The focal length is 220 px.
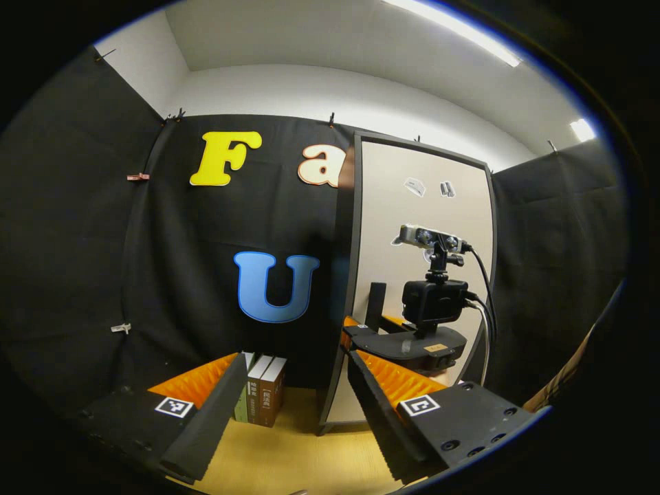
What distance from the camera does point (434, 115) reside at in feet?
3.797

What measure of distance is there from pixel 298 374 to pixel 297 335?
0.210 metres

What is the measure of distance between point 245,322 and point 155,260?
463 millimetres

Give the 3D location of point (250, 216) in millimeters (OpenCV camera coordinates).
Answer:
(-300, -137, 790)

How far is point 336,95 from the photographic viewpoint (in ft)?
3.379

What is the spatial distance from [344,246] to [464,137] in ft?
4.635

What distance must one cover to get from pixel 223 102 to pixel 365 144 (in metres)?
0.970

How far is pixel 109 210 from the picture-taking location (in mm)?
495

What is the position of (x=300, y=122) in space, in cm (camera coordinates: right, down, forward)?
(-12.0, -69.7, 90.8)

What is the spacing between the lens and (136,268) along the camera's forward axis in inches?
24.20

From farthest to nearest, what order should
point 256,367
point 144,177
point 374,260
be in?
point 144,177 → point 256,367 → point 374,260

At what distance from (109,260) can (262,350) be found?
73.6cm

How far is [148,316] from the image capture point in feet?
2.015

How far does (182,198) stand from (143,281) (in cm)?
42.1

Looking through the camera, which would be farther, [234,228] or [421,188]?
[234,228]

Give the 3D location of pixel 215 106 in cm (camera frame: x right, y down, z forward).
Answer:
(-56.8, -86.9, 82.9)

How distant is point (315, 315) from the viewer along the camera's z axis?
32.01 inches

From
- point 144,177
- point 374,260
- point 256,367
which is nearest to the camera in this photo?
point 374,260

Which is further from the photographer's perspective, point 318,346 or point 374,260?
point 318,346

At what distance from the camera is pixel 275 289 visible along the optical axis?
0.789 metres

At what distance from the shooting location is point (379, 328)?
15.50 inches

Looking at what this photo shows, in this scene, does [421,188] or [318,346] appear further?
[318,346]

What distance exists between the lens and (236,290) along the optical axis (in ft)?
2.470
